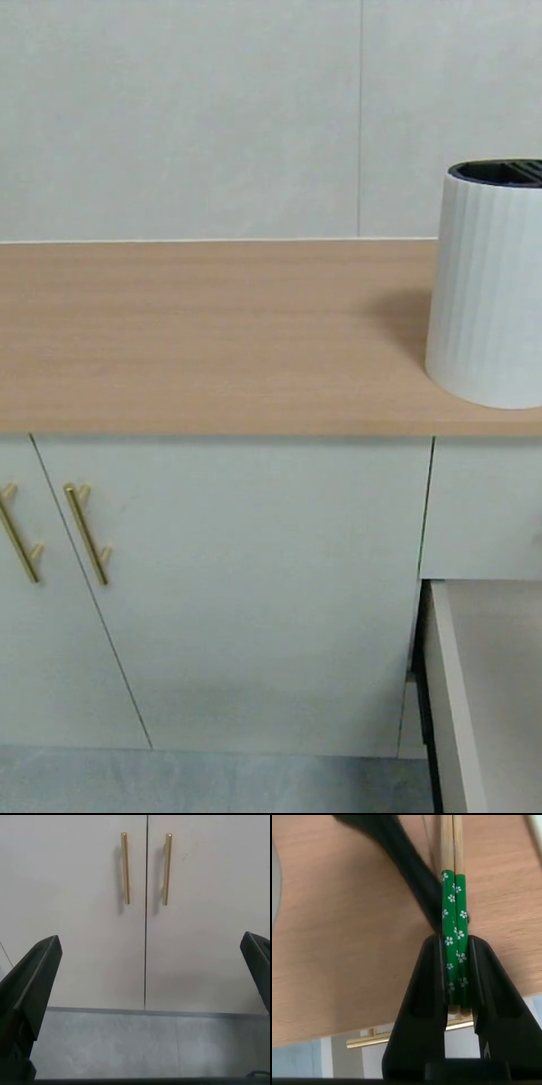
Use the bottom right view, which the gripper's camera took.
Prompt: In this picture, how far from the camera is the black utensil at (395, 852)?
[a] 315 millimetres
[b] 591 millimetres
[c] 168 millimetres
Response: c

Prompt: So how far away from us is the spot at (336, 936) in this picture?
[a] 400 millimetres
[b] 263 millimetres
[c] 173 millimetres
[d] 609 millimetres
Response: c

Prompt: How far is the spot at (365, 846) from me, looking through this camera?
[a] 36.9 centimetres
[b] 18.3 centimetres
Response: b

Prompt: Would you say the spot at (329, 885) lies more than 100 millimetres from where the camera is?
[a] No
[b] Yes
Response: b

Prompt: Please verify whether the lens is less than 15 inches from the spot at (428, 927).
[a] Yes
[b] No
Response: a

